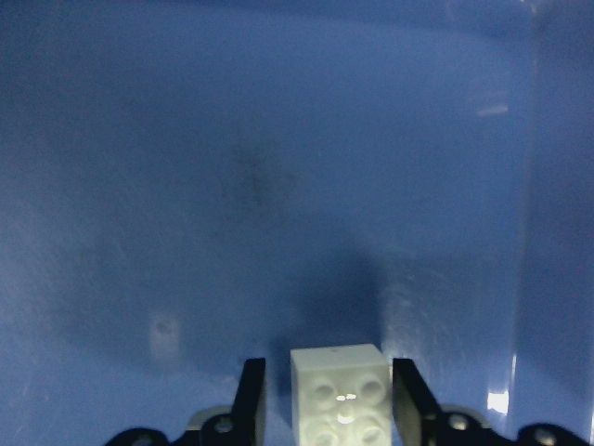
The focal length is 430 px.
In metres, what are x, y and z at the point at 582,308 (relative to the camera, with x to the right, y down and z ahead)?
(0.099, 0.029, 0.151)

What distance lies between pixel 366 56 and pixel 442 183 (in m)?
0.06

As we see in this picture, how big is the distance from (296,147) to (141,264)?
69 mm

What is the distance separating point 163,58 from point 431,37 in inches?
3.86

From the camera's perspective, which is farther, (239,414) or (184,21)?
(184,21)

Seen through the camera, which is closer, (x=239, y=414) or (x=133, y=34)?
(x=239, y=414)

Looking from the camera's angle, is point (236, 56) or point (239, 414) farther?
point (236, 56)

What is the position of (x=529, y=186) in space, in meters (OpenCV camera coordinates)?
(0.091, -0.015, 0.169)

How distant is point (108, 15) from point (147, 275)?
9.0 centimetres

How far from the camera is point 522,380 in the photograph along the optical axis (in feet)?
0.56

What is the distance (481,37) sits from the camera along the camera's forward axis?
0.538 ft

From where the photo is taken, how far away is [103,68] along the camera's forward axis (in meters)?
0.15

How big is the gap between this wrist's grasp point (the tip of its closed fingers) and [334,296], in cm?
3.0

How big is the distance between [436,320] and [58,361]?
0.14 m

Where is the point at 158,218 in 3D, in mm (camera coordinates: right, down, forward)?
(-50, -2, 152)

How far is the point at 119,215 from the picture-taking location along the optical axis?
150mm

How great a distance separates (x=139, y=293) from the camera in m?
0.15

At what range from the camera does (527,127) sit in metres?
0.17

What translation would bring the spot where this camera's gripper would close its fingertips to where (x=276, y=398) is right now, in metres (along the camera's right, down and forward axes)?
(-0.021, 0.008, 0.001)

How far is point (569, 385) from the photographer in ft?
0.51

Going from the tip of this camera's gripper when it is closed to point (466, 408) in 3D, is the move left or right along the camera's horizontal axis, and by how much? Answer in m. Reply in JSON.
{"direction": "right", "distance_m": 0.054}

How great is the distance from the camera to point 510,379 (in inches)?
6.86

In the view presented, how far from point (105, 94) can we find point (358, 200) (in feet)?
0.32

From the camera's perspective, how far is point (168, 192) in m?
0.15
